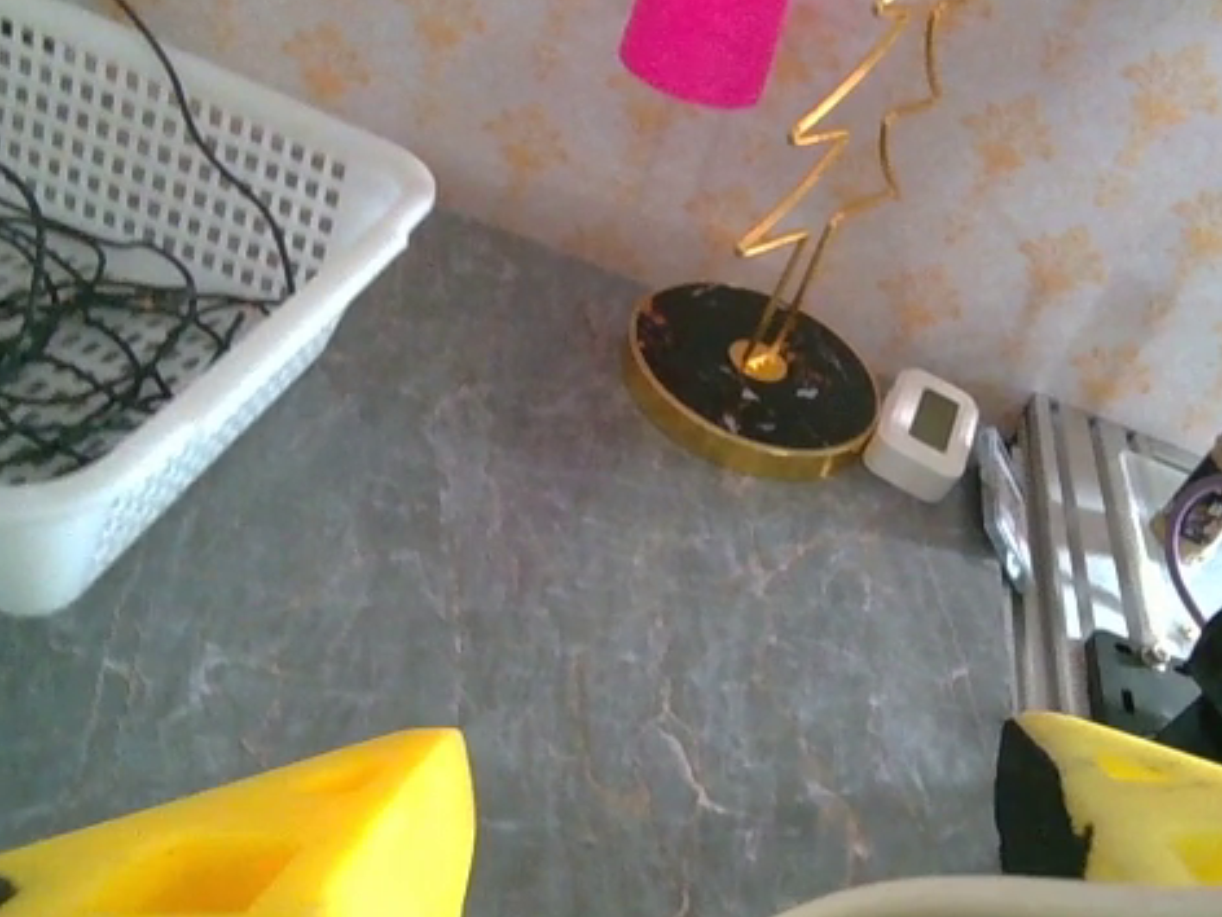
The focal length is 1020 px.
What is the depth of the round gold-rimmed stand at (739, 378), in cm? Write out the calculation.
Actual size ≈ 14.8 cm
Edges: (629, 327), (866, 438)
Size in the image = √((866 - 629)² + (438 - 327)²) = 262 px
Depth = focal length × actual size / size in the image = 1020 × 14.8 / 262 = 57.6 cm
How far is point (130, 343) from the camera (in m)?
0.458
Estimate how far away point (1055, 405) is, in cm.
71.3
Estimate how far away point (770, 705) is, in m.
0.438
